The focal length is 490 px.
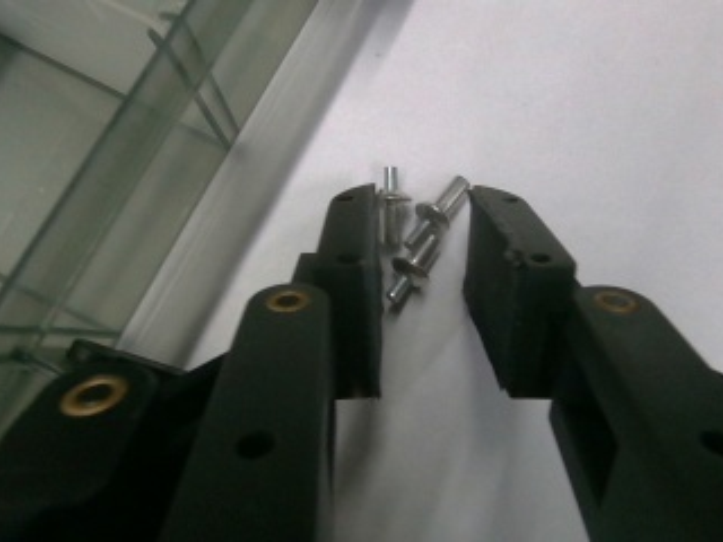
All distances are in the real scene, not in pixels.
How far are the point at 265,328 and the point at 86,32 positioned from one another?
0.300 feet

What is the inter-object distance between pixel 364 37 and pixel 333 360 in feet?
0.27

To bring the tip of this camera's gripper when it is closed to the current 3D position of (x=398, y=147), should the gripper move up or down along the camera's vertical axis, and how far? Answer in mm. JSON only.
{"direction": "up", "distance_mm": 24}

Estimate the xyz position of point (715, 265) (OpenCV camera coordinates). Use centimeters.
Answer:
(8.4, -0.1, 11.0)

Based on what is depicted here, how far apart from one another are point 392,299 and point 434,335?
0.01 meters

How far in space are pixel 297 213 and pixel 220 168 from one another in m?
0.02

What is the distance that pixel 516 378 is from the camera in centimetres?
7.8

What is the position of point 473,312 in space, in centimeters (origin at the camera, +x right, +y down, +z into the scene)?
(2.4, 0.9, 10.3)

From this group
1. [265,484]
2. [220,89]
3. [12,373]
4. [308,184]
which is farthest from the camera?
[308,184]

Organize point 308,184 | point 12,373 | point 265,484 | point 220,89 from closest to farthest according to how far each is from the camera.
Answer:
point 265,484
point 12,373
point 220,89
point 308,184

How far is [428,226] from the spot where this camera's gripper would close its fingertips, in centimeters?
0.6

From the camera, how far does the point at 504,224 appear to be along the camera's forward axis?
0.08 meters

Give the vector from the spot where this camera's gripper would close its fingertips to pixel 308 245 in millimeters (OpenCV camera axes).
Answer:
(-24, -1, 1)

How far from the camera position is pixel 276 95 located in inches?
4.49

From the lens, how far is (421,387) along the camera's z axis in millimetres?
104

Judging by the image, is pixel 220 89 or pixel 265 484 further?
pixel 220 89

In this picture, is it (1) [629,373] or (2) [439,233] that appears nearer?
(1) [629,373]

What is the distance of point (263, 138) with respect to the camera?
11.2 centimetres

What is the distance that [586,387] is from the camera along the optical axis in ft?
0.21

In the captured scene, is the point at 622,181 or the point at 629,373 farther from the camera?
the point at 622,181

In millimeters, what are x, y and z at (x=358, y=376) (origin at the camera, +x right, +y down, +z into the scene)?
(0, 17, 81)

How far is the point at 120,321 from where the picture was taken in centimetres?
9.9

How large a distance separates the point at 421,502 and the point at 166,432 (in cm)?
6.0

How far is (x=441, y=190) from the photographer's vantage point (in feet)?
0.37

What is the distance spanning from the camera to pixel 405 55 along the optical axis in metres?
0.12

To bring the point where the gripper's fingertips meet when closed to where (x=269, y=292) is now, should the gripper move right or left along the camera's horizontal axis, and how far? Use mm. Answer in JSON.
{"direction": "left", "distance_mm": 26}
